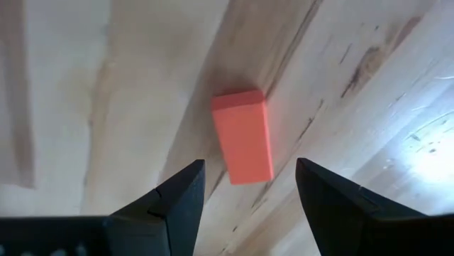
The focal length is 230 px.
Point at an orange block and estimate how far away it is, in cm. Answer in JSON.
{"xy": [238, 109], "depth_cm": 12.4}
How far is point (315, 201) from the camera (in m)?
0.09
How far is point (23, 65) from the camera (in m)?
0.13
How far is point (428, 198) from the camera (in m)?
0.19
